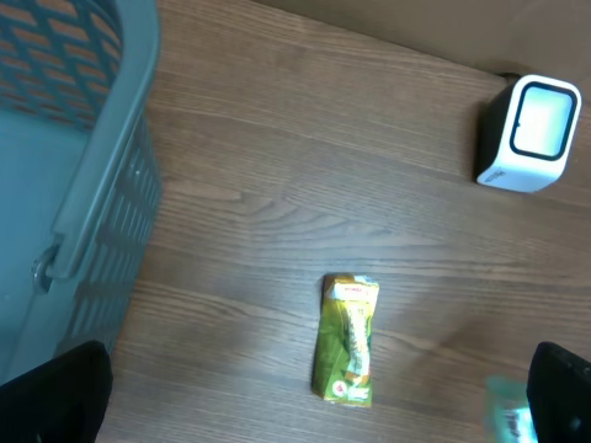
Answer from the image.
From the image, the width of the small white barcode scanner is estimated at 10.7 cm.
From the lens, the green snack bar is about 42.0 cm away.
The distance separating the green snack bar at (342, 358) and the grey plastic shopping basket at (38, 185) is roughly 37.2 cm.
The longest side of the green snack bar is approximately 12.9 cm.
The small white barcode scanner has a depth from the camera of 46.5 cm.
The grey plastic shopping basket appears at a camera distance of 42.3 cm.
